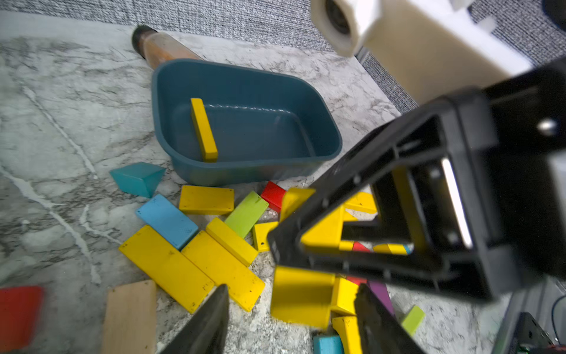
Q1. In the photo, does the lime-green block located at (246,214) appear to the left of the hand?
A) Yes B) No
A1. A

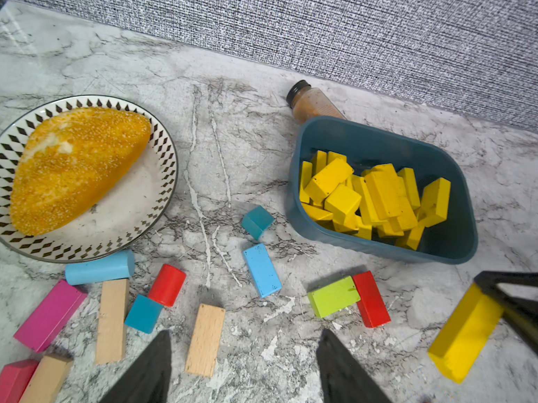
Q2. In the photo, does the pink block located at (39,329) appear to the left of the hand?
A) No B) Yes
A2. B

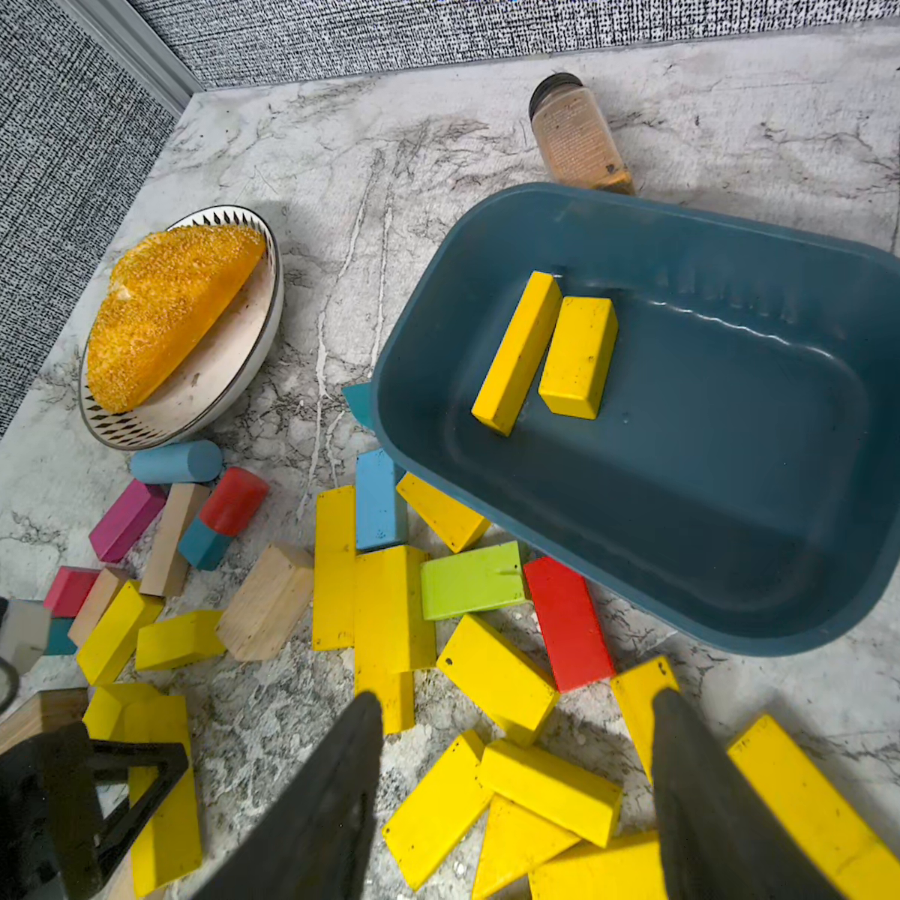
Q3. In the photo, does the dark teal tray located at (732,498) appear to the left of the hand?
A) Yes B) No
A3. B

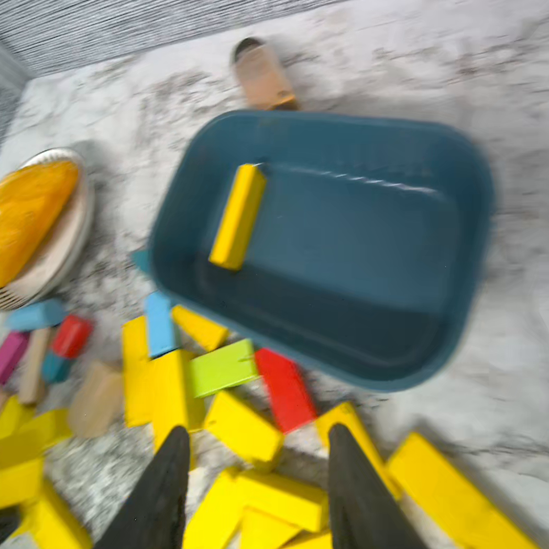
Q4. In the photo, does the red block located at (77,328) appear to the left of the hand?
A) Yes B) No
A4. A

